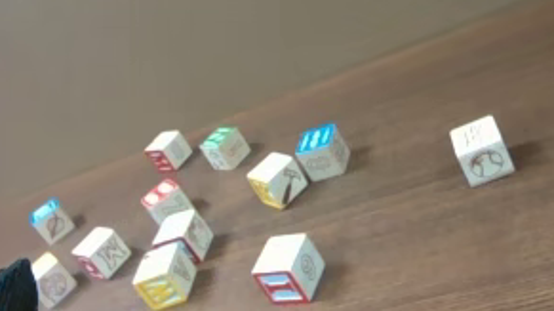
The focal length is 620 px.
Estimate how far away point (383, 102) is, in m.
0.552
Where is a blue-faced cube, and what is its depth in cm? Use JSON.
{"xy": [322, 151], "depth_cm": 47.4}
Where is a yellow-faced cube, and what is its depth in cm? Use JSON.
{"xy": [164, 275], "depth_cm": 42.3}
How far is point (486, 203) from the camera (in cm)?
37.9
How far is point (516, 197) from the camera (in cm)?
37.0
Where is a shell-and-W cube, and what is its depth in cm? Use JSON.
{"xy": [278, 182], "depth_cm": 47.4}
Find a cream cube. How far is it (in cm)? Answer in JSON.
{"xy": [482, 151], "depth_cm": 38.5}
